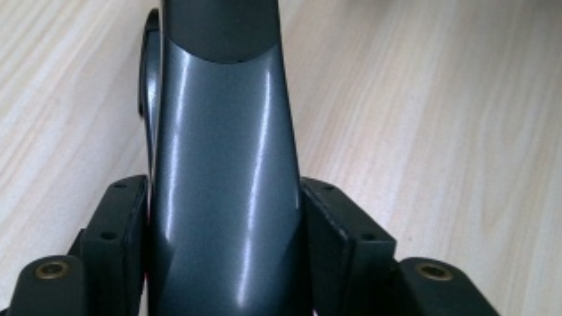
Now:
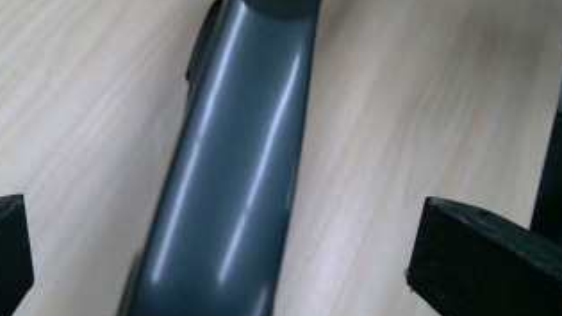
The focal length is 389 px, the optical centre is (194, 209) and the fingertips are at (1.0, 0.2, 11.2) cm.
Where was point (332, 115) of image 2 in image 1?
[388, 135]
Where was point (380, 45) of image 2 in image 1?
[433, 42]
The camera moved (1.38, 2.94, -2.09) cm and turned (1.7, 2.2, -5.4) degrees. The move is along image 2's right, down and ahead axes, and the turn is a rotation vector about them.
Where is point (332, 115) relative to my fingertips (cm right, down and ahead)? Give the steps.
Match in image 1: (388, 135)
Lens distortion: small
With the camera's turn undone = (388, 135) rotated by (-1.7, -2.2, 5.4) degrees = (374, 166)
Parallax in y = 166 - 115 = 51 px
Pixels from centre = 166 - 209 = -43 px
Depth = (focal length × move down - pixels from centre × move ahead) / parallax = (389 × 2.94 - (-43) × (-2.09)) / 51 = (1143.66 - 89.87) / 51 = 1053.79 / 51 = 20.7 cm
Right of the camera = (x - centre x) × depth / focal length = (332 - 194) × 20.7 / 389 = 7.3 cm
Down from the camera = (y - centre y) × depth / focal length = (115 - 209) × 20.7 / 389 = -5.0 cm
Offset = (right, down, depth) - fingertips = (7.3, -5.0, 20.7) - (1.0, 0.2, 11.2) = (6.3, -5.2, 9.5) cm
Is that point where the fingertips would close? no
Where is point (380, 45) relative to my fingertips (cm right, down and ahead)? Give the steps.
Match in image 1: (433, 42)
Lens distortion: small
With the camera's turn undone = (433, 42) rotated by (-1.7, -2.2, 5.4) degrees = (424, 81)
Parallax in x = 424 - 380 = 44 px
Pixels from centre = 424 - 194 = 230 px
Depth = (focal length × move right - pixels from centre × move ahead) / parallax = (389 × 1.38 - 230 × (-2.09)) / 44 = (536.82 - (-480.7)) / 44 = 1017.52 / 44 = 23.1 cm
Right of the camera ≈ 11.2 cm
Down from the camera ≈ -9.9 cm
Offset = (right, down, depth) - fingertips = (11.2, -9.9, 23.1) - (1.0, 0.2, 11.2) = (10.2, -10.1, 11.9) cm
Is that point where the fingertips would close? no
